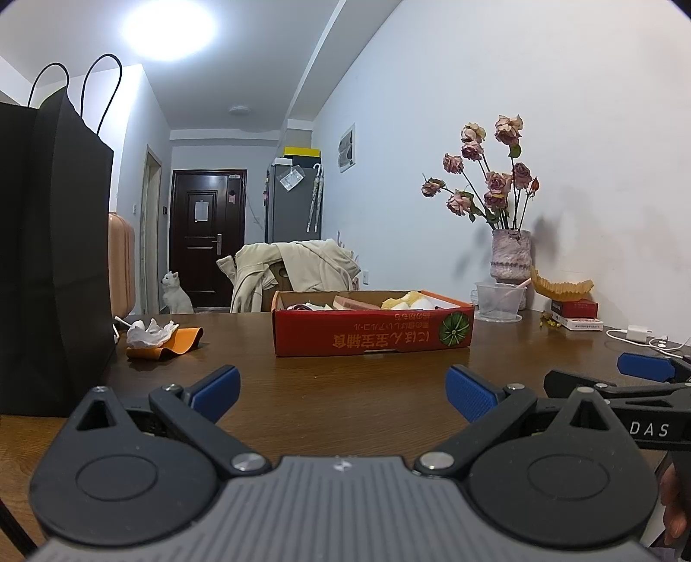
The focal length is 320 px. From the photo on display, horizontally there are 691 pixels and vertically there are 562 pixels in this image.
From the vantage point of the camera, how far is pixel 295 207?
3224mm

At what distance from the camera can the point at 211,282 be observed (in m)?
4.59

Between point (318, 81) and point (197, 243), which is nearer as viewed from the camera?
point (318, 81)

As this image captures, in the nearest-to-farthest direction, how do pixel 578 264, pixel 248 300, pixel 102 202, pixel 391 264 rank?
1. pixel 102 202
2. pixel 578 264
3. pixel 248 300
4. pixel 391 264

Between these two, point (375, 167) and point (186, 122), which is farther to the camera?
point (186, 122)

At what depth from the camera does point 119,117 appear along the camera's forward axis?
2.08m

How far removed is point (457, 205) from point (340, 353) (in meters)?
0.62

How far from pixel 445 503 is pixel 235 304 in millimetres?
1275

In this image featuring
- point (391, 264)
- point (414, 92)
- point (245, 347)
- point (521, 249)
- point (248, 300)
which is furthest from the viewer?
point (391, 264)

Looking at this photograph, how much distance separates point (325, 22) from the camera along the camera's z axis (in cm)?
189.3

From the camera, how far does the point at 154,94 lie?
270.6 centimetres

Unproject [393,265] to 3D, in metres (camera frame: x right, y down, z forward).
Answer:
(0.280, -0.131, 1.844)

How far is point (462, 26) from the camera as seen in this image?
1.02m

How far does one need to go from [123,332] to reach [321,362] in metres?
0.41

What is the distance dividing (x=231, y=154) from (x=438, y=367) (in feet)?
16.10

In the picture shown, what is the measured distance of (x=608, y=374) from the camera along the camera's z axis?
0.34 m

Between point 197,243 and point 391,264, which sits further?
point 197,243

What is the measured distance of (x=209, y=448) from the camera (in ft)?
0.21

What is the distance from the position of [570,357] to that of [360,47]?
263.6 centimetres

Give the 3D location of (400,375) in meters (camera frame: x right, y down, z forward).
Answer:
(0.073, 0.112, 0.405)

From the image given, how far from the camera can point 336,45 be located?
2064 millimetres

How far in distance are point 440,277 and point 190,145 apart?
4483mm

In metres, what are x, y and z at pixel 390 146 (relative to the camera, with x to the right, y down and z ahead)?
(0.276, -0.848, 1.794)
